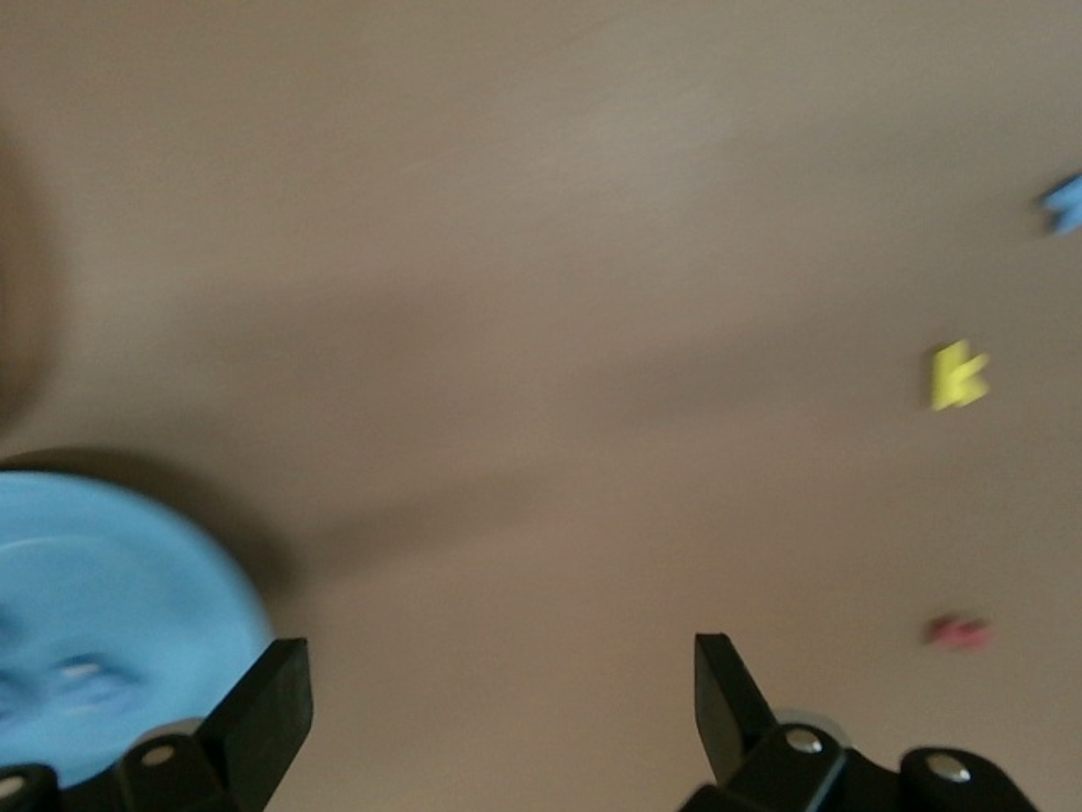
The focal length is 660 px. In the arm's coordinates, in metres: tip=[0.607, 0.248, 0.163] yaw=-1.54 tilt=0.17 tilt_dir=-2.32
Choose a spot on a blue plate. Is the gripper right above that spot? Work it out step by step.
Blue plate: pixel (132, 621)
Going straight down, the gripper lands at: (478, 451)
Offset right in the picture ≈ -0.172 m
Offset up in the picture ≈ -0.076 m
Picture right, in the arm's axes = (cos(yaw), sin(yaw)) = (cos(-1.54), sin(-1.54)) = (0.031, -1.000)
Picture up, in the arm's axes = (-sin(yaw), cos(yaw)) = (1.000, 0.031)
Move = offset right · picture right + offset up · picture up = -0.172 · (0.031, -1.000) + (-0.076) · (1.000, 0.031) = (-0.081, 0.170) m
Goal = tip + move = (0.607, 0.248) + (-0.081, 0.170) = (0.526, 0.418) m
Distance to move = √((-0.081)² + 0.170²) = 0.188 m
Lined up (within 0.02 m)? 0.188 ≥ 0.02, so no
